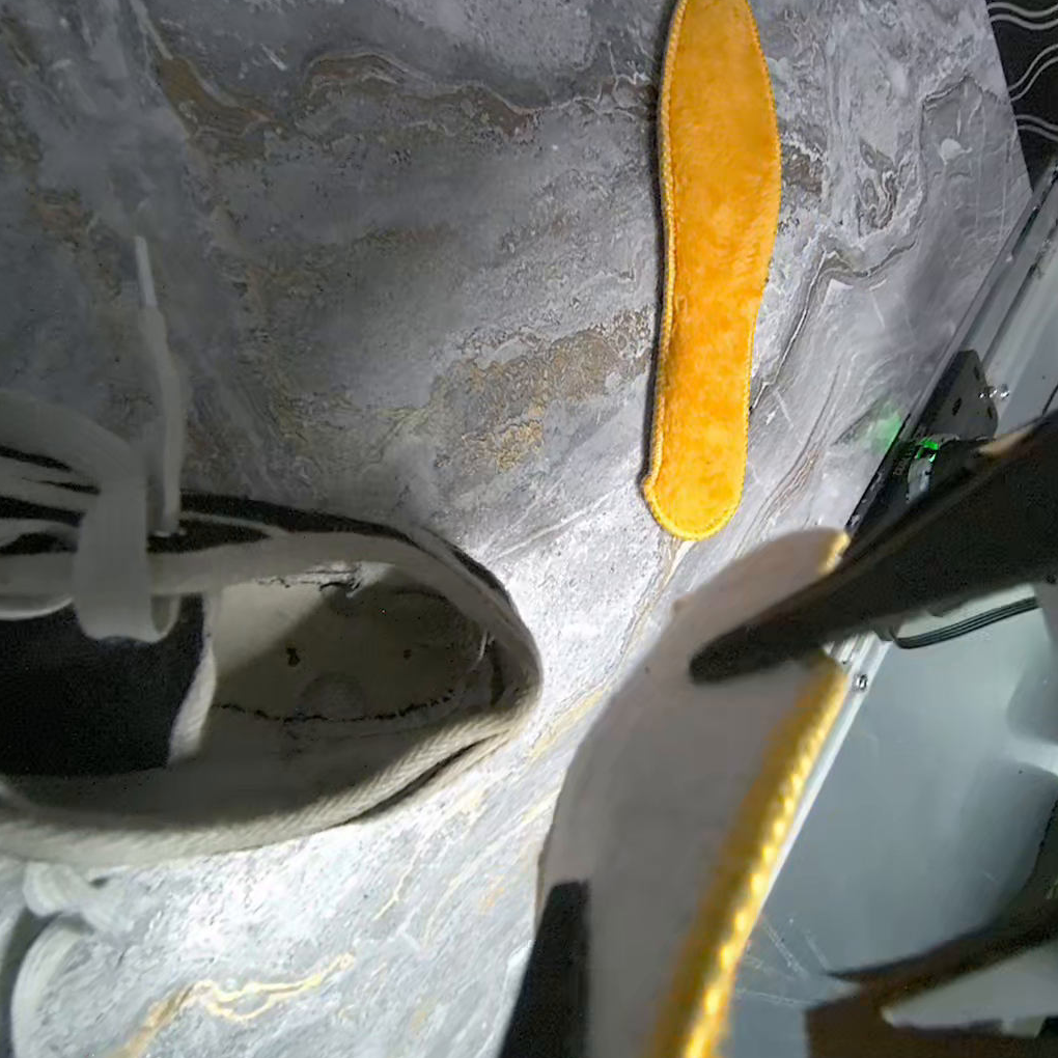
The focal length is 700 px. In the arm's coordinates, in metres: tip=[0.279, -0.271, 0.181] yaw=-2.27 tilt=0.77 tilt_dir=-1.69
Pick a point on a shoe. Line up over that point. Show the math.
Shoe: pixel (250, 685)
Where the gripper would land: (306, 683)
Offset right in the image ≈ -0.015 m
Offset up in the image ≈ 0.001 m
Image right, in the arm's axes = (cos(yaw), sin(yaw)) = (cos(-2.27), sin(-2.27)) = (-0.644, -0.765)
Image up, in the arm's axes = (-sin(yaw), cos(yaw)) = (0.765, -0.644)
Move = offset right × image right + offset up × image up = -0.015 × (-0.644, -0.765) + 0.001 × (0.765, -0.644) = (0.010, 0.011) m
New position = tip + move = (0.279, -0.271) + (0.010, 0.011) = (0.289, -0.260) m
Distance to move = √(0.010² + 0.011²) = 0.015 m
Lined up before the move (within 0.02 m)? 0.015 < 0.02, so yes
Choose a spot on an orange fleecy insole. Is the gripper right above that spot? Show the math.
Orange fleecy insole: pixel (714, 118)
Where the gripper would land: (306, 683)
Offset right in the image ≈ 0.180 m
Offset up in the image ≈ 0.204 m
Image right, in the arm's axes = (cos(yaw), sin(yaw)) = (cos(-2.27), sin(-2.27)) = (-0.644, -0.765)
Image up, in the arm's axes = (-sin(yaw), cos(yaw)) = (0.765, -0.644)
Move = offset right × image right + offset up × image up = 0.180 × (-0.644, -0.765) + 0.204 × (0.765, -0.644) = (0.040, -0.269) m
New position = tip + move = (0.279, -0.271) + (0.040, -0.269) = (0.319, -0.540) m
Distance to move = √(0.040² + (-0.269)²) = 0.272 m
Lined up (within 0.02 m)? 0.272 ≥ 0.02, so no
